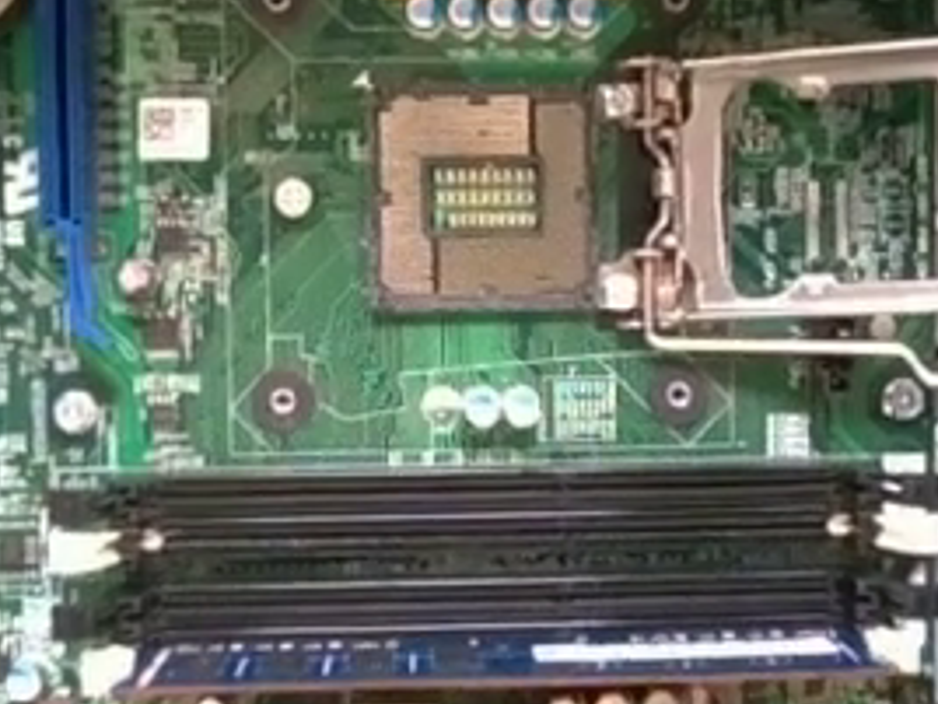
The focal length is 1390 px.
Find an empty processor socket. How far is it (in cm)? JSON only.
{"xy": [495, 201], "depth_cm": 26.1}
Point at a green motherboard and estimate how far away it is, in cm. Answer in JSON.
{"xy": [257, 50], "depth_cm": 26.0}
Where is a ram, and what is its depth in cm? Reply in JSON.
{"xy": [498, 653], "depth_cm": 25.0}
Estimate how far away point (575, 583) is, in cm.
26.0
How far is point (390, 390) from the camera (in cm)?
26.3
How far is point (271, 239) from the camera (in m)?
0.261
